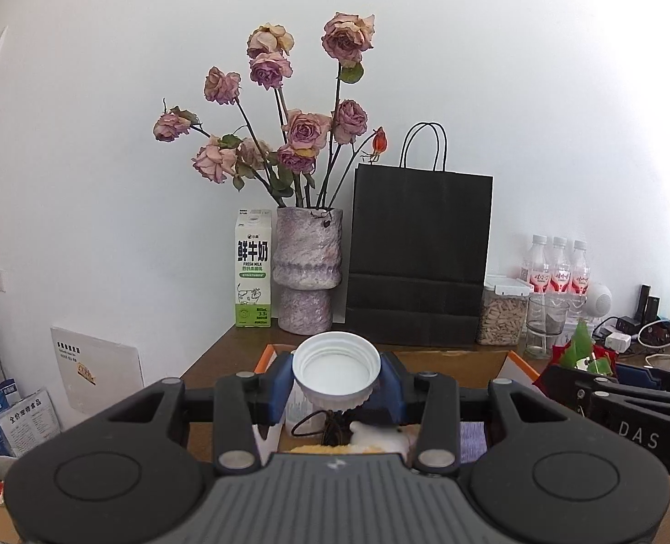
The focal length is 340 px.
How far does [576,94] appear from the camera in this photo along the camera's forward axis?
60.4 centimetres

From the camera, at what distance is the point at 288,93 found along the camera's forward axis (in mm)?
677

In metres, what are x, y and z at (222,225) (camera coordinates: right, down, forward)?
(-0.258, -0.107, 0.749)

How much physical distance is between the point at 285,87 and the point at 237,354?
56.5cm

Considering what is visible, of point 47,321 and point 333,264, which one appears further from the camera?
point 47,321

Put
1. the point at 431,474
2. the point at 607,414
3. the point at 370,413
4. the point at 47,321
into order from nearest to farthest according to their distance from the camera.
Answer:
the point at 431,474 → the point at 607,414 → the point at 370,413 → the point at 47,321

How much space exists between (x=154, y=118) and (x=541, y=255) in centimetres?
97.2

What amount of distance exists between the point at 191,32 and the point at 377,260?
743 mm

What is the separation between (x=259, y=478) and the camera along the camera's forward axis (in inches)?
2.06

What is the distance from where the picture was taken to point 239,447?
6.2 centimetres

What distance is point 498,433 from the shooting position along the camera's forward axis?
0.071 metres

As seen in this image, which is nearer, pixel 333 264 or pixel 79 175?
pixel 333 264

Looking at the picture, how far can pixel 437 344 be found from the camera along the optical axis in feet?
2.067

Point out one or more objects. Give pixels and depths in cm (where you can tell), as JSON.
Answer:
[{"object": "orange-edged cardboard box", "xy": [519, 365], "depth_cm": 39.2}, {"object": "white ribbed plastic cap", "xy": [336, 368], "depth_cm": 13.9}, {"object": "black cord", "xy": [331, 430]}, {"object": "black paper bag", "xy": [416, 263], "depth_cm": 61.4}, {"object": "milk carton", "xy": [252, 272], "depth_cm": 65.9}]

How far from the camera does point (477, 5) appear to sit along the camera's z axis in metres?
0.587

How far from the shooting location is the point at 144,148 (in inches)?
28.77

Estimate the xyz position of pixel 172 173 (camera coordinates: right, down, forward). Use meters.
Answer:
(-0.393, -0.238, 0.738)

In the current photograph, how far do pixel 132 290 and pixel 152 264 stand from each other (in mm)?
108
